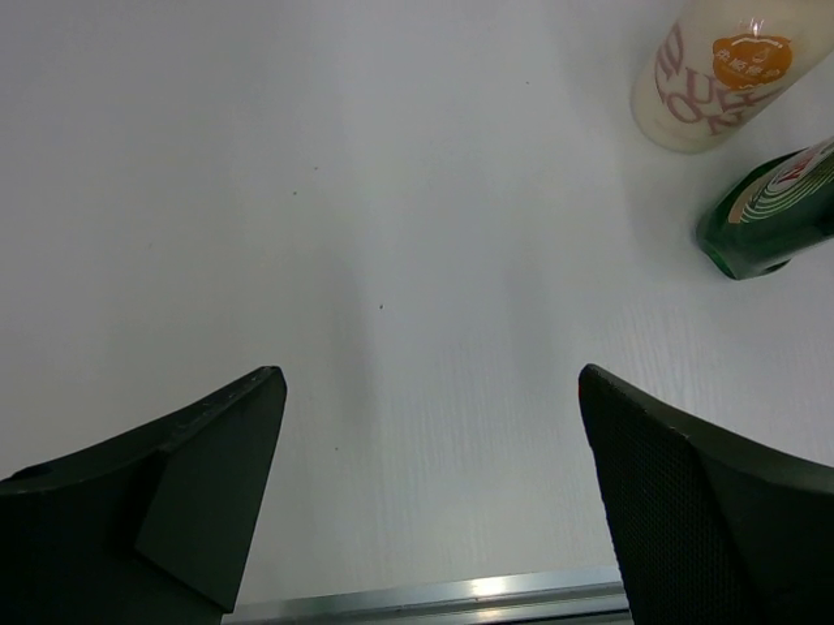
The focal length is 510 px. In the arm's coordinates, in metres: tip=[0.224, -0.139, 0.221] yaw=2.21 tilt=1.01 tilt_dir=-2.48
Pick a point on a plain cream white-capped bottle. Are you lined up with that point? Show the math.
Plain cream white-capped bottle: at (731, 55)
Spot straight below the gripper: (443, 383)
Offset right in the picture: about 0.150 m
Offset up in the picture: about 0.164 m
Picture right, in the arm's axes = (cos(yaw), sin(yaw)) = (cos(2.21), sin(2.21)) = (-0.597, 0.803)
Picture up, in the arm's axes = (-sin(yaw), cos(yaw)) = (-0.803, -0.597)
Move = offset right * picture right + offset up * picture up = 0.150 * (-0.597, 0.803) + 0.164 * (-0.803, -0.597) = (-0.221, 0.023) m
Target = tip + move = (0.224, -0.139) + (-0.221, 0.023) = (0.003, -0.116) m
Length of the move = sqrt((-0.221)^2 + 0.023^2) = 0.222 m
Lined up (within 0.02 m)? 0.222 >= 0.02, so no
